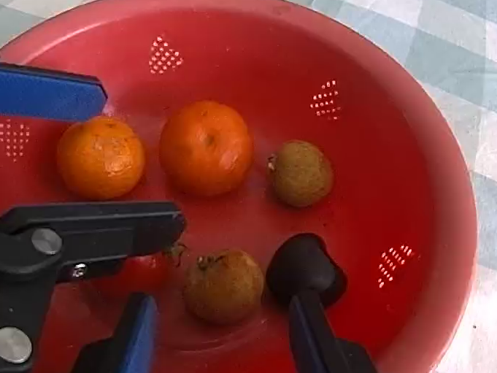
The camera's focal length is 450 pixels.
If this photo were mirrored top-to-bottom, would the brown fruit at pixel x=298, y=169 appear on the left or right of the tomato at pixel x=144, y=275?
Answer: right
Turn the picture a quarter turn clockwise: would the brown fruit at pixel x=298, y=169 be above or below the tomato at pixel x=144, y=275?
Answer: below
